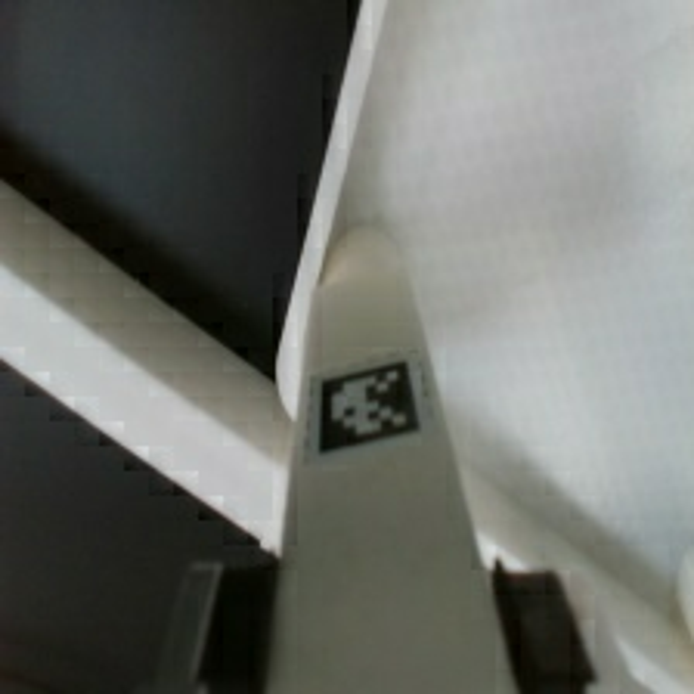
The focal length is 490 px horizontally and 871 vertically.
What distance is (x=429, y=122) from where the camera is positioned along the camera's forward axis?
0.560 ft

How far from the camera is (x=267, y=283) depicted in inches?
7.50

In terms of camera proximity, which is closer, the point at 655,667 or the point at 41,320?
the point at 41,320

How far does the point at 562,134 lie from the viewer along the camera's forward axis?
169mm

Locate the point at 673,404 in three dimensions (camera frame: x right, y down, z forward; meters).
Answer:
(0.124, 0.014, 0.189)

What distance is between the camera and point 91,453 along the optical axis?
213 mm

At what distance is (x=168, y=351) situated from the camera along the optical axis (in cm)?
18.5

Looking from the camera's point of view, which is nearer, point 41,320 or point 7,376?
point 41,320

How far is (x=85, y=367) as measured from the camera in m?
0.176

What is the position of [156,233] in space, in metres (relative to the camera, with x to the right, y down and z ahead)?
(-0.075, -0.023, 0.189)

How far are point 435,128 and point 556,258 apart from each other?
52 millimetres

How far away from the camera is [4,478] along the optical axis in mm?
219

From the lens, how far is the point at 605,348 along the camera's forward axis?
7.30 inches

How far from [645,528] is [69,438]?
244mm

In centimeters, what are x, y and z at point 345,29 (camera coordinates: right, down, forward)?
(-0.2, -6.0, 16.7)

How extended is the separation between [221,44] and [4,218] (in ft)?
0.292

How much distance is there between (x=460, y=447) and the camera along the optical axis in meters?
0.199

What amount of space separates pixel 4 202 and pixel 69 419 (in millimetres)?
56

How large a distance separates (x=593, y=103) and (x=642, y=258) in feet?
0.125

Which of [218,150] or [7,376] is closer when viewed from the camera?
[218,150]
